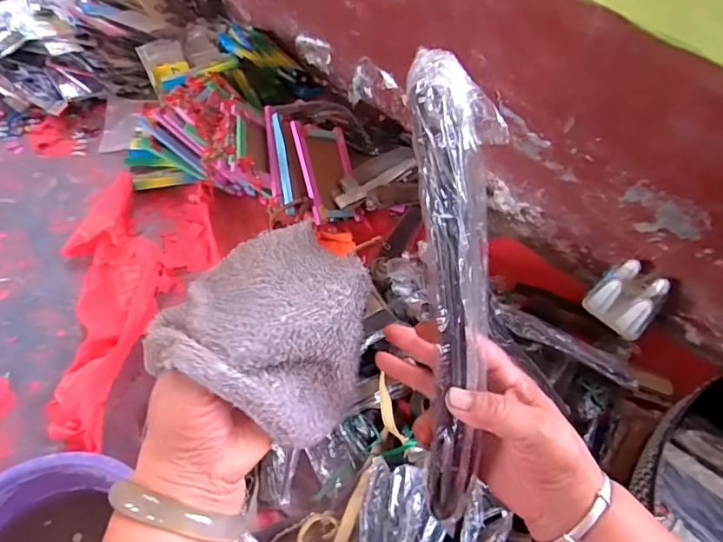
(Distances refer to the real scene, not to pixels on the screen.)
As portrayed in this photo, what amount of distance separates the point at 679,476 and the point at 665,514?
0.245 ft

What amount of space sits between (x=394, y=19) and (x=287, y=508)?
1.031 metres

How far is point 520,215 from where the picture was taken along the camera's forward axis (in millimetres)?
1186

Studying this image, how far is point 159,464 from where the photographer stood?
258 millimetres

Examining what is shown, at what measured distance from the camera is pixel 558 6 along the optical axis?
89.3cm

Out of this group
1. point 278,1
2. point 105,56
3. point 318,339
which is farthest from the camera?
point 278,1

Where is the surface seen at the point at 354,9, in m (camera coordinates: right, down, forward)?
(-0.016, -0.646, 1.233)

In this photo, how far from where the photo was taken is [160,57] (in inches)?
50.26

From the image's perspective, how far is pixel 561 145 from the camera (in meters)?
1.016

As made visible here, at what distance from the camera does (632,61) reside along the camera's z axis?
83.8 centimetres

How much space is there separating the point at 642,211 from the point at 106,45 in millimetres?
1316

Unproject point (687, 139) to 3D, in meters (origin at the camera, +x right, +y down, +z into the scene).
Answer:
(0.561, -0.226, 0.860)

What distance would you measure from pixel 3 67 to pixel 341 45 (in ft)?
2.752

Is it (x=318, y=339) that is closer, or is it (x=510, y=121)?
(x=318, y=339)

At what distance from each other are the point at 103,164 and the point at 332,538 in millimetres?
991

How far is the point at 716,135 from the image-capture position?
32.58 inches

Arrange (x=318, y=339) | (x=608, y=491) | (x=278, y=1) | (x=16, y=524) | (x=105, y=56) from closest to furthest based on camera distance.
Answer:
1. (x=318, y=339)
2. (x=608, y=491)
3. (x=16, y=524)
4. (x=105, y=56)
5. (x=278, y=1)

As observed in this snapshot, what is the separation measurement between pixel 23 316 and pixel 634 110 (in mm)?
1180

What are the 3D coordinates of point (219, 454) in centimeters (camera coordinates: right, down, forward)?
(-7.6, 9.8, 26.6)

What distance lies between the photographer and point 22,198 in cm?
113.2

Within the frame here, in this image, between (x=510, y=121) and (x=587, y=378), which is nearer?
(x=587, y=378)

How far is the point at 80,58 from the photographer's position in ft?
4.145

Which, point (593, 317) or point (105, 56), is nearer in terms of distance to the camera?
point (593, 317)
